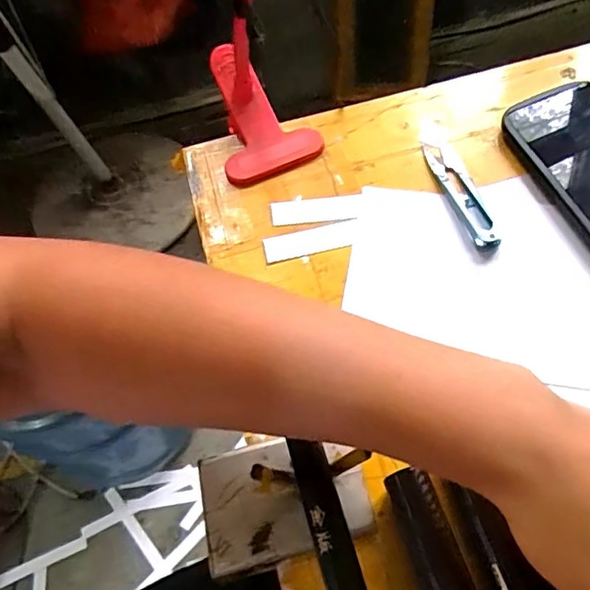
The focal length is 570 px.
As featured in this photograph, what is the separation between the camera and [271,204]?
389mm

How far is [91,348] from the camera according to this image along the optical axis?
0.225m

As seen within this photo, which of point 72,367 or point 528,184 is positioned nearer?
point 72,367

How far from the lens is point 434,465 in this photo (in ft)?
0.699

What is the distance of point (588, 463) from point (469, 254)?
0.577 ft

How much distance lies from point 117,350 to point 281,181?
21.4 cm

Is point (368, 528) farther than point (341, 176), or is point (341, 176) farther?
point (341, 176)

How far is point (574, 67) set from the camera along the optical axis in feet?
1.402

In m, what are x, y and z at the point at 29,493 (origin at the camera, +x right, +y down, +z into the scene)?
(-0.453, 0.338, 1.022)

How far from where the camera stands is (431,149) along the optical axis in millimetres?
395

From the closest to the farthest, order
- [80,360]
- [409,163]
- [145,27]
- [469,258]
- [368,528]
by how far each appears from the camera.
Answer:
[80,360], [368,528], [469,258], [409,163], [145,27]

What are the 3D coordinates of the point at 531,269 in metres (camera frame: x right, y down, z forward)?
(0.148, -0.016, 0.344)

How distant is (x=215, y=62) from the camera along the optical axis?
0.421 m

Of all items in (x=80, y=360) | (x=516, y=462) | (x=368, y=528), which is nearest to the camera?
(x=516, y=462)

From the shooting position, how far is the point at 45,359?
22.9cm

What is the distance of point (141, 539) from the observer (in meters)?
0.992

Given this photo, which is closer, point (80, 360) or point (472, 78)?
point (80, 360)

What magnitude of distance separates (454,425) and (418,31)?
1311 millimetres

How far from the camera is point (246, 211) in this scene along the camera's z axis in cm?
39.2

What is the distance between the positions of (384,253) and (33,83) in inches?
39.03

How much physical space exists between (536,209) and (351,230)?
0.124 m

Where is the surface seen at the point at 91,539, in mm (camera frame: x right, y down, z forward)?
(-338, 407, 994)

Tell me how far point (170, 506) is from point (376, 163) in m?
0.808
